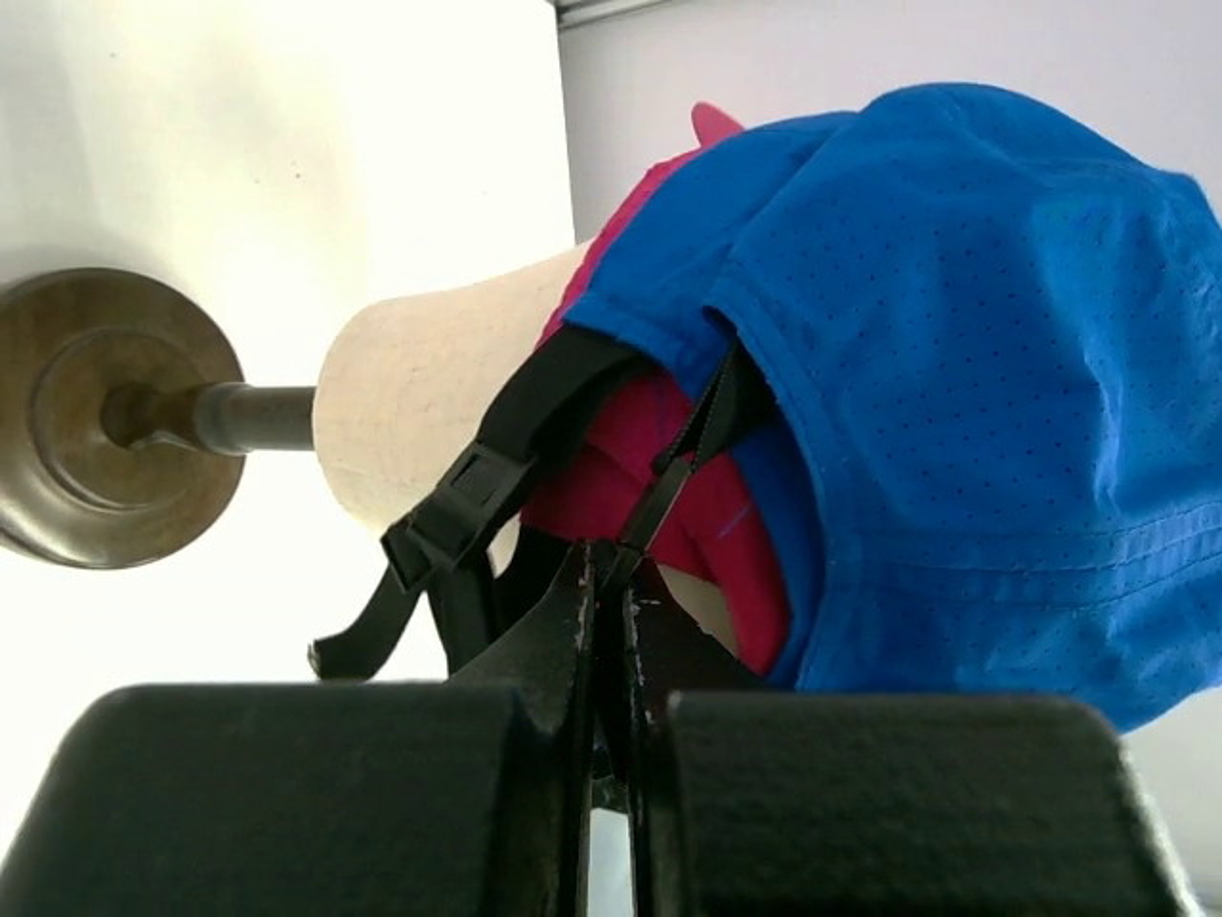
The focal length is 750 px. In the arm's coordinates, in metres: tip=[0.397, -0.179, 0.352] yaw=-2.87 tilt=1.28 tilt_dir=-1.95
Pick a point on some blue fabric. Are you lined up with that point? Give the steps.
Blue fabric: pixel (974, 342)
Spot straight below the gripper: (531, 548)
Gap right in the picture ≈ 0.010 m
Gap up in the picture ≈ 0.039 m
Picture right, in the arm's axes = (cos(yaw), sin(yaw)) = (cos(-2.87), sin(-2.87)) = (-0.963, -0.268)
Picture up, in the arm's axes = (-sin(yaw), cos(yaw)) = (0.268, -0.963)
Move = gap right * picture right + gap up * picture up = 0.010 * (-0.963, -0.268) + 0.039 * (0.268, -0.963) = (0.001, -0.040) m
New position = tip + move = (0.397, -0.179) + (0.001, -0.040) = (0.398, -0.219) m
Length of the move = sqrt(0.001^2 + (-0.040)^2) = 0.040 m
Lined up (within 0.02 m)? 0.040 >= 0.02, so no
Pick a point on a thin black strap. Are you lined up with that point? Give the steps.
Thin black strap: pixel (715, 415)
Spot straight below the gripper: (531, 548)
Gap right in the picture ≈ -0.010 m (measured parallel to the ground, though from here the point appears right of the landing spot)
Gap up in the picture ≈ 0.025 m
Picture right, in the arm's axes = (cos(yaw), sin(yaw)) = (cos(-2.87), sin(-2.87)) = (-0.963, -0.268)
Picture up, in the arm's axes = (-sin(yaw), cos(yaw)) = (0.268, -0.963)
Move = gap right * picture right + gap up * picture up = -0.010 * (-0.963, -0.268) + 0.025 * (0.268, -0.963) = (0.016, -0.021) m
New position = tip + move = (0.397, -0.179) + (0.016, -0.021) = (0.413, -0.200) m
Length of the move = sqrt(0.016^2 + (-0.021)^2) = 0.026 m
Lined up (within 0.02 m)? 0.026 >= 0.02, so no
